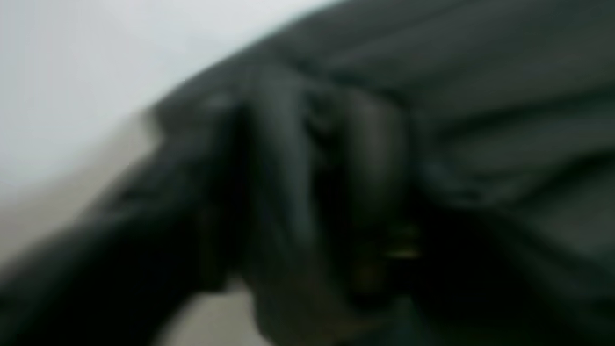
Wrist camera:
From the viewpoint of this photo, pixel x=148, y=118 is 13.4 cm away.
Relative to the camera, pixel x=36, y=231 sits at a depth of 15.8 cm.
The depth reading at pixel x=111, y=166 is 14.2 cm.
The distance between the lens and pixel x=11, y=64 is 14.1 cm.
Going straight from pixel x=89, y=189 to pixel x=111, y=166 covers 1.2 cm.
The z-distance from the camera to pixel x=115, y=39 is 12.9 cm.
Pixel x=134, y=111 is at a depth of 13.5 cm.
